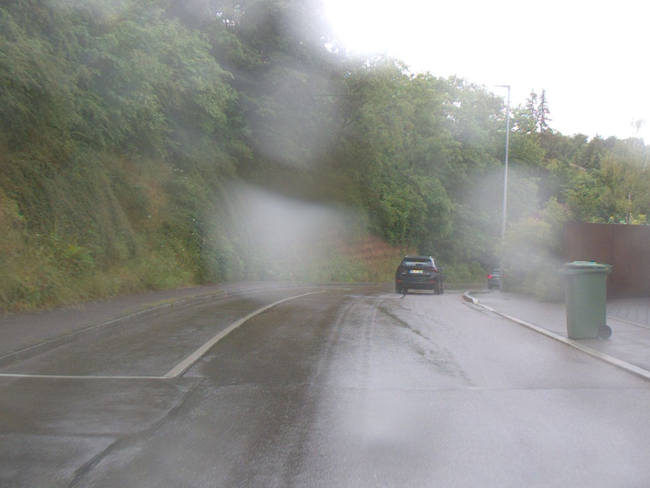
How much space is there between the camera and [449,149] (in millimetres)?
70721

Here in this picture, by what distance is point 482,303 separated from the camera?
69.5 feet

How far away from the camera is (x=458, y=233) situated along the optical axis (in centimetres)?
7542

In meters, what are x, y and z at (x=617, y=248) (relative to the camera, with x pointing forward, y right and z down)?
(20.93, 7.58, 0.12)

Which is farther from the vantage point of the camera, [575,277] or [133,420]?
[575,277]

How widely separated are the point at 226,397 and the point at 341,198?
4865cm

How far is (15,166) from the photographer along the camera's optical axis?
1607 centimetres

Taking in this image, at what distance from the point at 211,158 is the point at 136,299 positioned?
17.4 meters

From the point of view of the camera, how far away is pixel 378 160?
57.7 metres

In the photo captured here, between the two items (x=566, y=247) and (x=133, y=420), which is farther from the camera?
(x=566, y=247)

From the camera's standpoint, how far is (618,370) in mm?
9143

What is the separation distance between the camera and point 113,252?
19736mm

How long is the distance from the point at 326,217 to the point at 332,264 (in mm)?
5043

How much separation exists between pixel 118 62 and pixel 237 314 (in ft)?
28.1

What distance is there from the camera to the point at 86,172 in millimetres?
19728

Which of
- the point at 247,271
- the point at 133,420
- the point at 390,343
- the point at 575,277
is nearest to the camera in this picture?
the point at 133,420

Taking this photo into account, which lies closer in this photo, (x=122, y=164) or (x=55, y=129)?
(x=55, y=129)

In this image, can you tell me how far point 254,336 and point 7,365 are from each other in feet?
12.2

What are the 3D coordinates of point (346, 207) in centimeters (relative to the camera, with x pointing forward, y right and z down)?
(5556, 149, -235)

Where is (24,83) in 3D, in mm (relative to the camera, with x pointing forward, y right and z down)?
(14503, -5122, -2621)

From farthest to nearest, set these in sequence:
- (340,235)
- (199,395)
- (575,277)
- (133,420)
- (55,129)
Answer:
1. (340,235)
2. (55,129)
3. (575,277)
4. (199,395)
5. (133,420)

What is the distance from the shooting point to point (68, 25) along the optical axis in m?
19.3

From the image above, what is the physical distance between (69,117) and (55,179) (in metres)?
1.53
